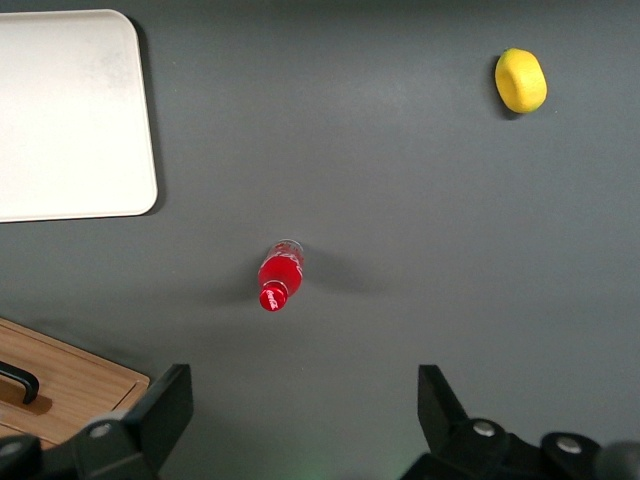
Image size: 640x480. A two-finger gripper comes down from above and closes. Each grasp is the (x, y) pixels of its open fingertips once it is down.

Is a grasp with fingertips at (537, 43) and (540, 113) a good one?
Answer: No

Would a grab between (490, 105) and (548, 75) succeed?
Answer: Yes

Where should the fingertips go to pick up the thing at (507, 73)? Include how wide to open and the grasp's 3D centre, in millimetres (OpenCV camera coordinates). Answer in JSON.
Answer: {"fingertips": [[488, 96], [545, 72]], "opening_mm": 82, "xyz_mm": [260, -210, 515]}

